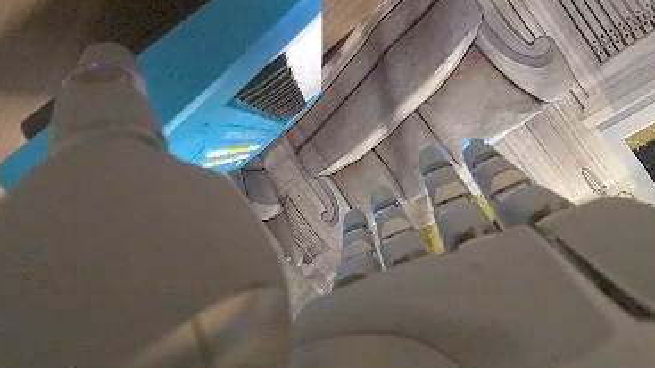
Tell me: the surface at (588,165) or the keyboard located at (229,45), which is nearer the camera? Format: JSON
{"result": "keyboard located at (229,45)"}

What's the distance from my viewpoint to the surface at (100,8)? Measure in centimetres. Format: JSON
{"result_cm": 20.7}

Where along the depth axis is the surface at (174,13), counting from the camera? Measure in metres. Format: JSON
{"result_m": 0.260}

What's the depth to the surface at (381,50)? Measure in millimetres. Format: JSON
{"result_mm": 802}

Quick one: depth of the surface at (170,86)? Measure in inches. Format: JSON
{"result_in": 6.8}

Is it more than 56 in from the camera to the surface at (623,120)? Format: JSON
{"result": false}

